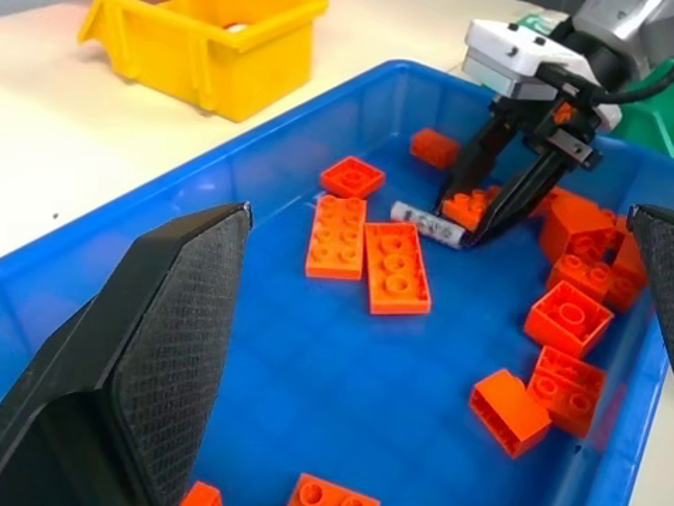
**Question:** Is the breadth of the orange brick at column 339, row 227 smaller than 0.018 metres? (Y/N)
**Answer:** N

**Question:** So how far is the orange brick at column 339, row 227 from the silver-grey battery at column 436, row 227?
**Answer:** approx. 0.057 metres

